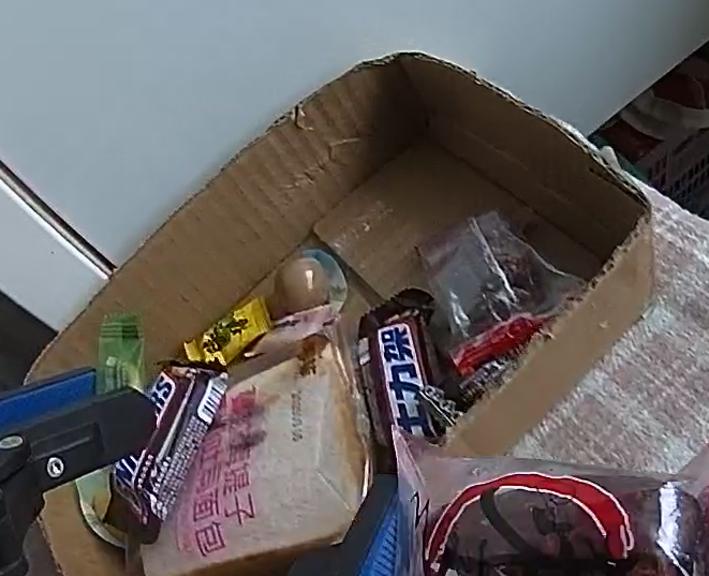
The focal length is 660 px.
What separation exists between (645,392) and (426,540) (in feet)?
0.546

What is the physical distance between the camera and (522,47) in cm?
38.6

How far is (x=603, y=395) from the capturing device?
0.242 metres

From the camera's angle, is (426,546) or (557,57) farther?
(557,57)

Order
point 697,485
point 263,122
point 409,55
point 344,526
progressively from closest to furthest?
1. point 697,485
2. point 344,526
3. point 409,55
4. point 263,122

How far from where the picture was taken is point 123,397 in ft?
0.578

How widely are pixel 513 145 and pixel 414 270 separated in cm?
7.1

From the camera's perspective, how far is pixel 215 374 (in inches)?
10.39

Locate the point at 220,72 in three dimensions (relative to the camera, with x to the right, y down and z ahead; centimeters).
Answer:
(-6.7, -9.9, 29.7)

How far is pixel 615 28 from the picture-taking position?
1.362 ft

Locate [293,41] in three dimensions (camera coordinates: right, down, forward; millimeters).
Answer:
(-35, -118, 307)

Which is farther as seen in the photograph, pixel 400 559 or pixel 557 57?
pixel 557 57

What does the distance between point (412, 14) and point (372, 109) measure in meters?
0.059

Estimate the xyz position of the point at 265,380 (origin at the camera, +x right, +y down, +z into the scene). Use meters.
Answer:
(-0.037, 0.036, 0.266)

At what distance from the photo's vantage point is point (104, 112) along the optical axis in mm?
276

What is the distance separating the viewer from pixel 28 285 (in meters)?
0.291

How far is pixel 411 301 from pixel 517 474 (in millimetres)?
180

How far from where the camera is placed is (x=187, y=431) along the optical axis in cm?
25.3

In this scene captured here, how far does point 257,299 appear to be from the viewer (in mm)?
336

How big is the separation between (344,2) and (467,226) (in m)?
0.135

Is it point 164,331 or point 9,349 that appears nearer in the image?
point 164,331

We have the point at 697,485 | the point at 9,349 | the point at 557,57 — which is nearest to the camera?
the point at 697,485

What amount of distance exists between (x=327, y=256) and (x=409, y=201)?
49mm
